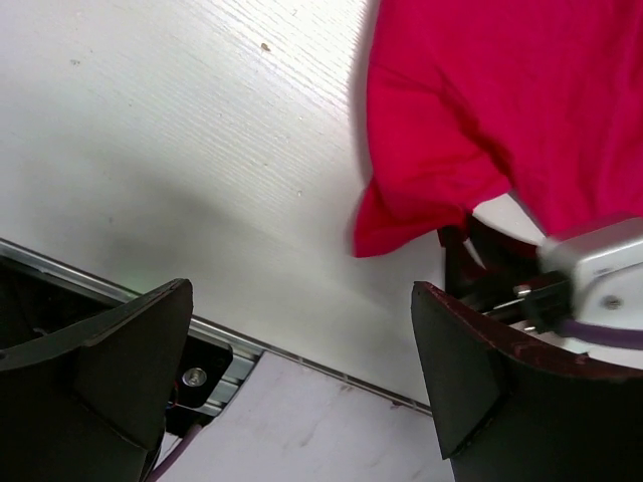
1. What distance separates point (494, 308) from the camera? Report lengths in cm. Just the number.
21
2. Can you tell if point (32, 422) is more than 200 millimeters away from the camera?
no
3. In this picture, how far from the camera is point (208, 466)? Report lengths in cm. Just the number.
39
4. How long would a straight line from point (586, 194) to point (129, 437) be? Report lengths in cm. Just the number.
40
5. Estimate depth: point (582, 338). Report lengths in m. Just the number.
0.17
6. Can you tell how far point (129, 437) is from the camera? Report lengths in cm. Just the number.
10
